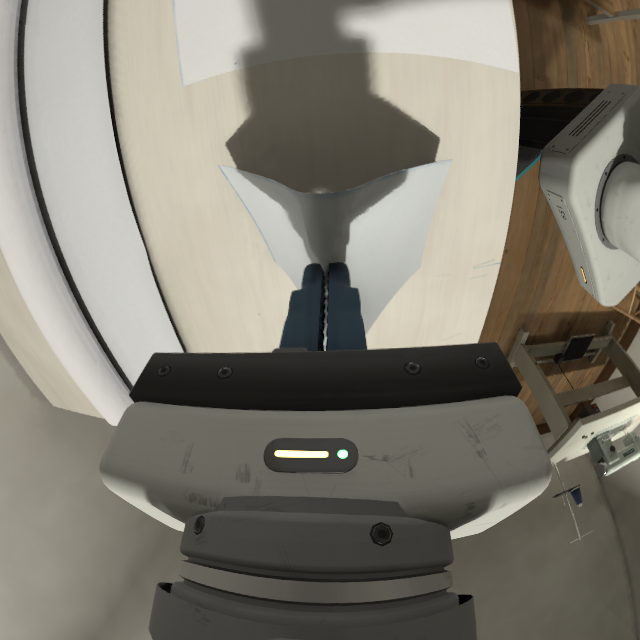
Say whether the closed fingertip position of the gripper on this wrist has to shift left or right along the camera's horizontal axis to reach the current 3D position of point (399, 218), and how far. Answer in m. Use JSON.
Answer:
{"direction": "right", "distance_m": 0.057}

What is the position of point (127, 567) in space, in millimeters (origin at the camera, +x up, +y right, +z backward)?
(-1150, -894, -738)

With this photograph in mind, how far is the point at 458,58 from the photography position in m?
0.173

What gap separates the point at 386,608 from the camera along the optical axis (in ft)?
0.085

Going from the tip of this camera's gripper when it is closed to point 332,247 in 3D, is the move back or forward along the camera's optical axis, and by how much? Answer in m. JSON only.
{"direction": "back", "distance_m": 0.030}

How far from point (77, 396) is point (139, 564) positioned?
1.058 metres

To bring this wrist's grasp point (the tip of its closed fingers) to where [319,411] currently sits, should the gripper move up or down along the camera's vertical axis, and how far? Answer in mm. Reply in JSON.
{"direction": "down", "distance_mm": 45}

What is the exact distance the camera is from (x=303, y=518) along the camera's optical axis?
36mm

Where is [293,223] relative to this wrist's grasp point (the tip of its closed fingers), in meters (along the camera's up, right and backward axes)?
(0.035, -0.020, -0.006)

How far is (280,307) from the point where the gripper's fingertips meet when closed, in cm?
20.8

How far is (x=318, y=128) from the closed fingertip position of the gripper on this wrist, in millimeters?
178

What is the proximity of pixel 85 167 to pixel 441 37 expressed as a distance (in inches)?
17.11

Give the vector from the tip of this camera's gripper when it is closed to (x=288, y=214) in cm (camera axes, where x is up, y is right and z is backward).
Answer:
(4.0, -2.3, -0.1)

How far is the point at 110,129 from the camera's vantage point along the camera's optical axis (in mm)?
210

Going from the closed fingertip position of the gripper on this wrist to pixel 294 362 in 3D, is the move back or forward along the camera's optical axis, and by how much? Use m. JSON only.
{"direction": "back", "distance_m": 0.086}

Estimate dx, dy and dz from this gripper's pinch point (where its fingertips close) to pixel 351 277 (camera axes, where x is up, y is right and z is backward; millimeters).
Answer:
(4, 17, -24)

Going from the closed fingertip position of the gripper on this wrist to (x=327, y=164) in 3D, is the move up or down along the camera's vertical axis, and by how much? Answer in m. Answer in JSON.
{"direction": "up", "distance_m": 0.132}

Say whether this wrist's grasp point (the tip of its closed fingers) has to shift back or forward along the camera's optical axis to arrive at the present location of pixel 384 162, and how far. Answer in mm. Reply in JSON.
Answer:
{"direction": "forward", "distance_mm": 90}

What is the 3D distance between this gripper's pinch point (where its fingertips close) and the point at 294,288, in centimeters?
18.7

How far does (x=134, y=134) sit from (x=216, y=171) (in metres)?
0.118
